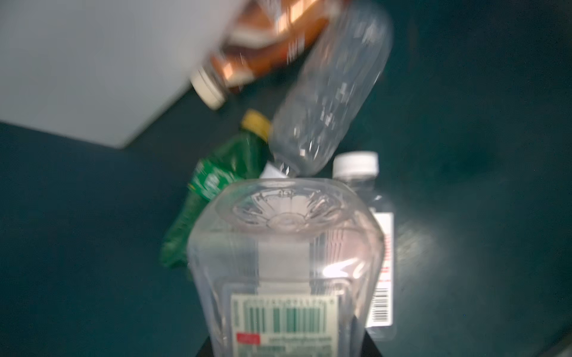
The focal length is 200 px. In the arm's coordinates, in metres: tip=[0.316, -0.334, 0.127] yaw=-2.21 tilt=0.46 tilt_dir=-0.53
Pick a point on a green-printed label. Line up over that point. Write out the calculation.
Green-printed label: pixel (211, 177)
Going straight down, the gripper lands at: (286, 242)
Gap right in the image: about -0.064 m
Gap up in the image: about 0.062 m
Image right, in the arm's axes = (cos(yaw), sin(yaw)) = (cos(-2.21), sin(-2.21)) = (-0.597, -0.803)
Image up, in the arm's axes = (-sin(yaw), cos(yaw)) = (0.803, -0.597)
Move = gap right * image right + gap up * image up = -0.064 * (-0.597, -0.803) + 0.062 * (0.803, -0.597) = (0.088, 0.014) m
New position = tip + move = (0.316, -0.334) + (0.088, 0.014) = (0.404, -0.320) m
Distance to move = sqrt(0.088^2 + 0.014^2) = 0.089 m
Lined up to begin with (within 0.02 m)? 0.089 >= 0.02, so no
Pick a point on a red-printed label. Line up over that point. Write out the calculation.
Red-printed label: pixel (247, 339)
Going straight down, the gripper lands at: (286, 242)
Gap right in the image: about -0.006 m
Gap up in the image: about 0.018 m, ignoring height (the point only appears below the landing spot because of the viewpoint)
Image right, in the arm's axes = (cos(yaw), sin(yaw)) = (cos(-2.21), sin(-2.21)) = (-0.597, -0.803)
Image up, in the arm's axes = (-sin(yaw), cos(yaw)) = (0.803, -0.597)
Move = gap right * image right + gap up * image up = -0.006 * (-0.597, -0.803) + 0.018 * (0.803, -0.597) = (0.018, -0.006) m
New position = tip + move = (0.316, -0.334) + (0.018, -0.006) = (0.334, -0.340) m
Distance to move = sqrt(0.018^2 + (-0.006)^2) = 0.019 m
Lined up to begin with (within 0.02 m)? 0.019 < 0.02, so yes
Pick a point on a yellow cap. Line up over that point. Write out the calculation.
Yellow cap: pixel (255, 123)
Going straight down, the gripper lands at: (286, 242)
Gap right in the image: about -0.027 m
Gap up in the image: about 0.108 m
Image right, in the arm's axes = (cos(yaw), sin(yaw)) = (cos(-2.21), sin(-2.21)) = (-0.597, -0.803)
Image up, in the arm's axes = (-sin(yaw), cos(yaw)) = (0.803, -0.597)
Move = gap right * image right + gap up * image up = -0.027 * (-0.597, -0.803) + 0.108 * (0.803, -0.597) = (0.103, -0.043) m
New position = tip + move = (0.316, -0.334) + (0.103, -0.043) = (0.419, -0.377) m
Distance to move = sqrt(0.103^2 + (-0.043)^2) = 0.112 m
Lined up to begin with (within 0.02 m)? 0.112 >= 0.02, so no
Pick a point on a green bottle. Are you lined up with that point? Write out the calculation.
Green bottle: pixel (237, 161)
Going straight down, the gripper lands at: (286, 242)
Gap right in the image: about -0.042 m
Gap up in the image: about 0.076 m
Image right, in the arm's axes = (cos(yaw), sin(yaw)) = (cos(-2.21), sin(-2.21)) = (-0.597, -0.803)
Image up, in the arm's axes = (-sin(yaw), cos(yaw)) = (0.803, -0.597)
Move = gap right * image right + gap up * image up = -0.042 * (-0.597, -0.803) + 0.076 * (0.803, -0.597) = (0.086, -0.012) m
New position = tip + move = (0.316, -0.334) + (0.086, -0.012) = (0.402, -0.346) m
Distance to move = sqrt(0.086^2 + (-0.012)^2) = 0.087 m
Lined up (within 0.02 m)? 0.087 >= 0.02, so no
